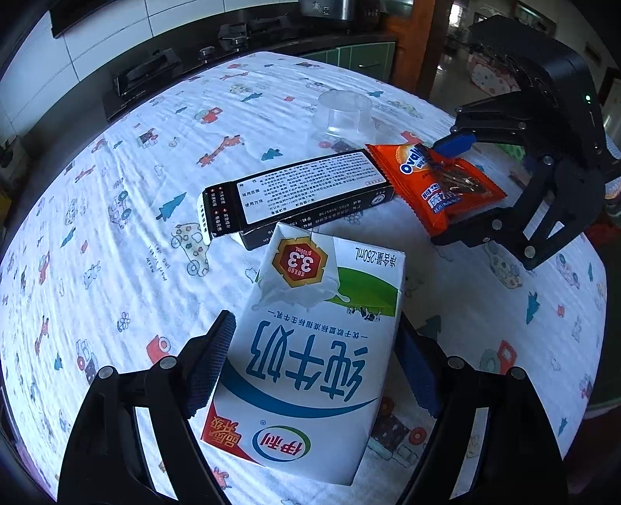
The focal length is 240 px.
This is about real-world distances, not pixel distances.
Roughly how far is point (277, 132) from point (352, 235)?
13.5cm

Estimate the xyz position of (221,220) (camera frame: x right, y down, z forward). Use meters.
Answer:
(-0.056, -0.019, 0.138)

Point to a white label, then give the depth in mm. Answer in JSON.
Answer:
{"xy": [310, 186], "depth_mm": 152}

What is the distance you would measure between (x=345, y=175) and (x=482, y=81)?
4.076m

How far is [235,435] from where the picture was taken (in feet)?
0.227

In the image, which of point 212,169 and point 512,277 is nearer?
point 512,277

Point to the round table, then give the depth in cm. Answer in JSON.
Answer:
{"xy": [116, 232], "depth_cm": 16.0}

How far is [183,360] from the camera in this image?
0.232 feet

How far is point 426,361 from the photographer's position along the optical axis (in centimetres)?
7.3

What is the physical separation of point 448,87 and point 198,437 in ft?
11.270

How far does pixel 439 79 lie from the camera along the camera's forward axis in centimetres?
222.4

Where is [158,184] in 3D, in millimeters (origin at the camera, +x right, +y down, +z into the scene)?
(-145, -62, 185)

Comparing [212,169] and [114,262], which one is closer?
[114,262]

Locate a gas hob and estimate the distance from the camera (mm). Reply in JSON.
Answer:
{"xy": [147, 78], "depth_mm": 411}

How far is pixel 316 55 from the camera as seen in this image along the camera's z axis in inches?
21.57

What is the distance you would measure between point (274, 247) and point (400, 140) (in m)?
0.183

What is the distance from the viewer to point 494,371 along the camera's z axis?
0.357 ft

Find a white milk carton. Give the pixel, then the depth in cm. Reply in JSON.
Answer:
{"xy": [310, 361], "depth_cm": 8.7}

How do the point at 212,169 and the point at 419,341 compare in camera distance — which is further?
the point at 212,169

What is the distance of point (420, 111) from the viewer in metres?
0.248

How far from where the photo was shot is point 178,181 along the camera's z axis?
0.608 ft
